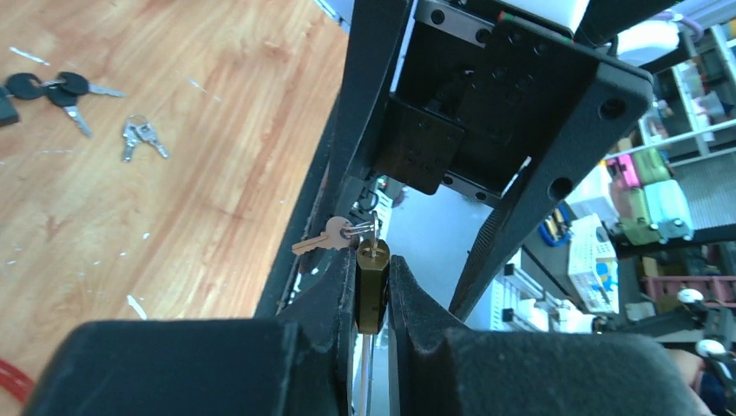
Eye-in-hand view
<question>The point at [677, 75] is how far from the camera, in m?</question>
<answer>3.901m.</answer>
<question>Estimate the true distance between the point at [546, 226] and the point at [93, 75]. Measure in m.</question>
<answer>1.134m.</answer>
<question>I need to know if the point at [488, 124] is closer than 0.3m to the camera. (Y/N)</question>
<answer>Y.</answer>
